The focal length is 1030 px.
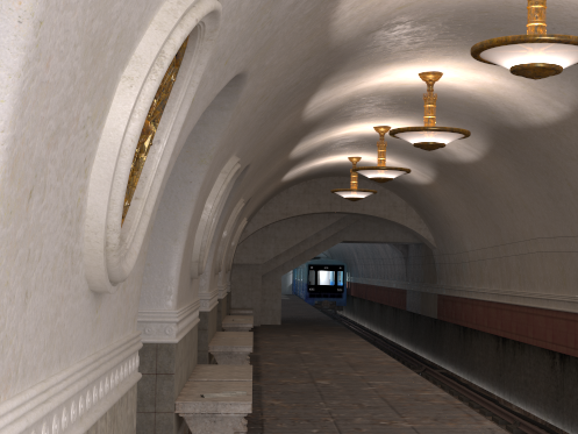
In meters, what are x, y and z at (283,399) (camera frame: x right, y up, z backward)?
(-0.06, -2.20, -12.46)

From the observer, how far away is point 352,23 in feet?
28.3

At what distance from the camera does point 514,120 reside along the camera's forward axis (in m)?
14.0

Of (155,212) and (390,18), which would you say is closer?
(155,212)

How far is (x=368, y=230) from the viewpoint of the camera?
2941cm

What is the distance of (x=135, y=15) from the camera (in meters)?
3.15

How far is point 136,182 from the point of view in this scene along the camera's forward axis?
14.2 feet

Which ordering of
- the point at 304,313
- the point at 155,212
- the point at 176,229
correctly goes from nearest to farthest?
the point at 155,212 < the point at 176,229 < the point at 304,313

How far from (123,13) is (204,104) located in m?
2.85

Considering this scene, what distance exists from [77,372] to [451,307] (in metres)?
22.7

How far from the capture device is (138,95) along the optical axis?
337 centimetres

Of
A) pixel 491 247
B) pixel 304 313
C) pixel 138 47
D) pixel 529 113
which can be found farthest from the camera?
pixel 304 313

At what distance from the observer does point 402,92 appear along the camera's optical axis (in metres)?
14.0

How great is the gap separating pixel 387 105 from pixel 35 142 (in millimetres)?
12806

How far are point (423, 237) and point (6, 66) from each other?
25.3 m

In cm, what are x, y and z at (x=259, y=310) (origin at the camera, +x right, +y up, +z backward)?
(-78, -255, -2838)

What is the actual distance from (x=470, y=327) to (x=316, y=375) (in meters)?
8.94

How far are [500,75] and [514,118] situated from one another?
1.87 metres

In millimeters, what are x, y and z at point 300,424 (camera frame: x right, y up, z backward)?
(122, -2104, -10502)

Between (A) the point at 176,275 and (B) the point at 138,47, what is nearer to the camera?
(B) the point at 138,47

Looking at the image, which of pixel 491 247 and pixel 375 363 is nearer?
pixel 375 363

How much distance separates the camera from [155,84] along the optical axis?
341 centimetres

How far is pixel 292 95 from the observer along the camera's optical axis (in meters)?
10.5
